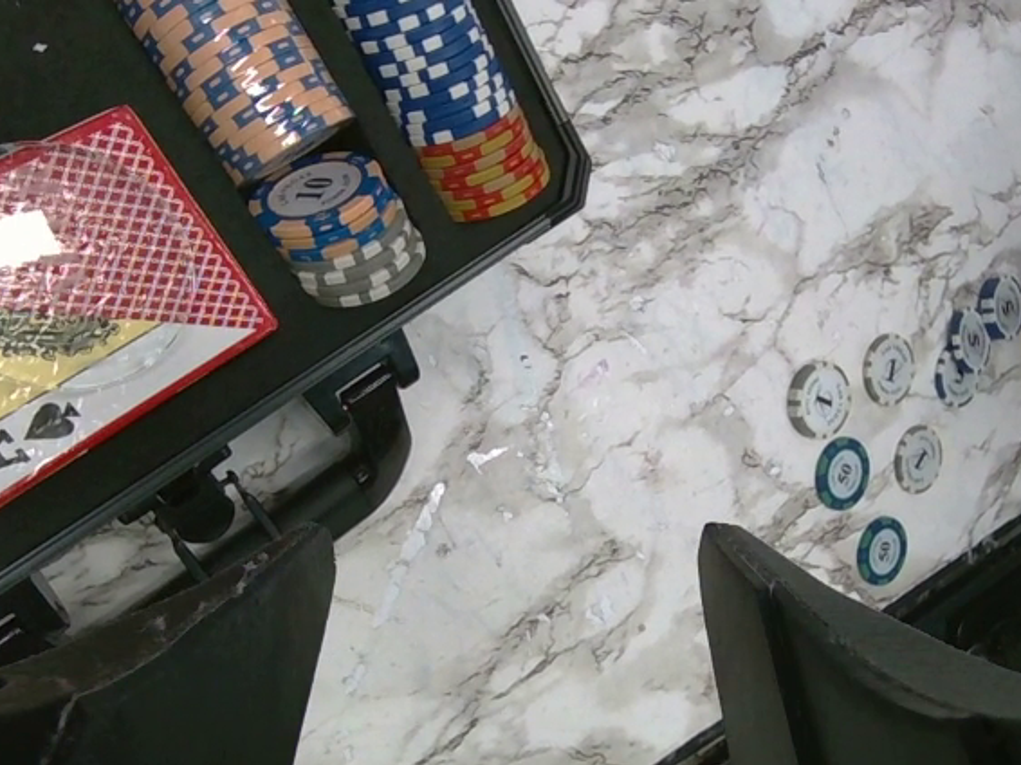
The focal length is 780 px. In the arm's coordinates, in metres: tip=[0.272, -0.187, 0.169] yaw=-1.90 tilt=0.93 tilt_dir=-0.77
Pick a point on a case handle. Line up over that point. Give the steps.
Case handle: pixel (372, 433)
Spot straight below the gripper: (336, 477)
Error right in the image ≈ 0.010 m
Error up in the image ≈ 0.015 m
Image right, in the arm's axes = (cos(yaw), sin(yaw)) = (cos(-1.90), sin(-1.90)) = (-0.323, -0.946)
Image up, in the arm's axes = (-sin(yaw), cos(yaw)) = (0.946, -0.323)
Move = error right * image right + error up * image up = 0.010 * (-0.323, -0.946) + 0.015 * (0.946, -0.323) = (0.011, -0.014) m
Goal = tip + move = (0.272, -0.187) + (0.011, -0.014) = (0.283, -0.201) m
Distance to move = sqrt(0.011^2 + (-0.014)^2) = 0.018 m
Lined up before moving (within 0.02 m)? 0.018 < 0.02, so yes
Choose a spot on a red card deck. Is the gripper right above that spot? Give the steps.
Red card deck: pixel (20, 334)
Spot straight below the gripper: (336, 477)
Error right in the image ≈ -0.085 m
Error up in the image ≈ 0.042 m
Image right, in the arm's axes = (cos(yaw), sin(yaw)) = (cos(-1.90), sin(-1.90)) = (-0.323, -0.946)
Image up, in the arm's axes = (-sin(yaw), cos(yaw)) = (0.946, -0.323)
Move = error right * image right + error up * image up = -0.085 * (-0.323, -0.946) + 0.042 * (0.946, -0.323) = (0.067, 0.067) m
Goal = tip + move = (0.272, -0.187) + (0.067, 0.067) = (0.339, -0.120) m
Distance to move = sqrt(0.067^2 + 0.067^2) = 0.095 m
Lined up (within 0.02 m)? 0.095 >= 0.02, so no
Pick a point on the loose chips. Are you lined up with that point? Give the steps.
Loose chips: pixel (917, 460)
Spot straight below the gripper: (336, 477)
Error right in the image ≈ 0.341 m
Error up in the image ≈ -0.010 m, ignoring height (the point only appears above the landing spot because of the viewpoint)
Image right, in the arm's axes = (cos(yaw), sin(yaw)) = (cos(-1.90), sin(-1.90)) = (-0.323, -0.946)
Image up, in the arm's axes = (-sin(yaw), cos(yaw)) = (0.946, -0.323)
Move = error right * image right + error up * image up = 0.341 * (-0.323, -0.946) + (-0.010) * (0.946, -0.323) = (-0.120, -0.319) m
Goal = tip + move = (0.272, -0.187) + (-0.120, -0.319) = (0.152, -0.506) m
Distance to move = sqrt((-0.120)^2 + (-0.319)^2) = 0.341 m
Lined up (within 0.02 m)? 0.341 >= 0.02, so no
